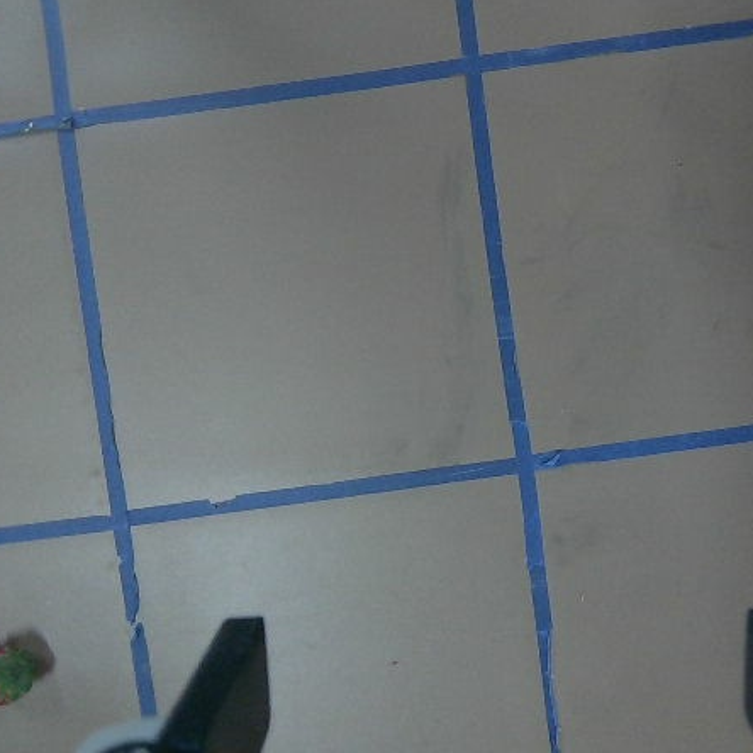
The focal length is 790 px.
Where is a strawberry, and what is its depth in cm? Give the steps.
Position in the image: (7, 669)
Endpoints: (5, 648), (5, 704)
Size in the image = 704 - 648 = 56 px
True size ≈ 3.1 cm
Depth = focal length · true size / size in the image = 790 · 3.1 / 56 = 43.7 cm
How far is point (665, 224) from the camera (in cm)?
46.5
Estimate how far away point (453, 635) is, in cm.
47.5
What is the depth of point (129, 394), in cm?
46.7
